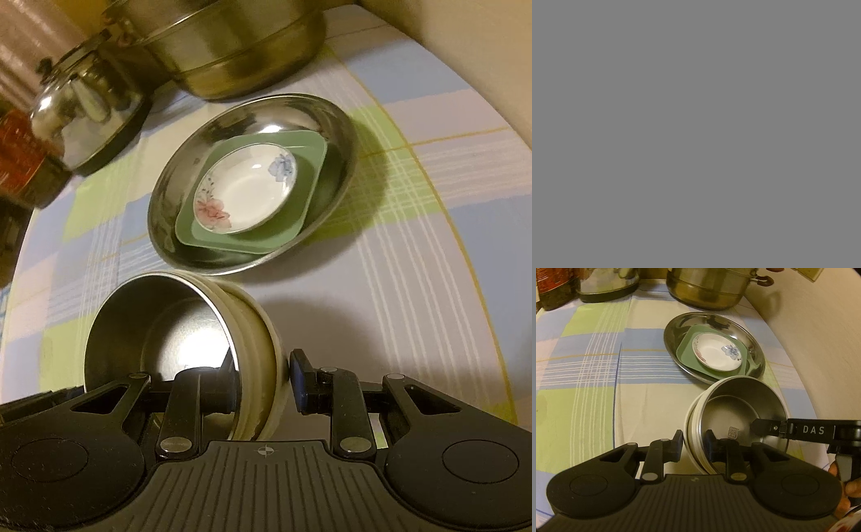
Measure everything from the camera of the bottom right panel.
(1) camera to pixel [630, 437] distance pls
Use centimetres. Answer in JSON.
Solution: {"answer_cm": 19.6}
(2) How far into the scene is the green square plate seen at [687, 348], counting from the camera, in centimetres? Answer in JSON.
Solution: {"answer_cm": 28.5}
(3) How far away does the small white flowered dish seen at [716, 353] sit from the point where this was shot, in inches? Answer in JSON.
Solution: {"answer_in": 12.1}
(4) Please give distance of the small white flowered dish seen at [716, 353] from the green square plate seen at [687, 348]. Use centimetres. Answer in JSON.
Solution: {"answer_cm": 6.4}
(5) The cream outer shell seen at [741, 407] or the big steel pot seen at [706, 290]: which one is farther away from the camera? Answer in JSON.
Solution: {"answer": "big steel pot"}
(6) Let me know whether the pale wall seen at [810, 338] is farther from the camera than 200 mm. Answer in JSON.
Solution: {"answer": true}
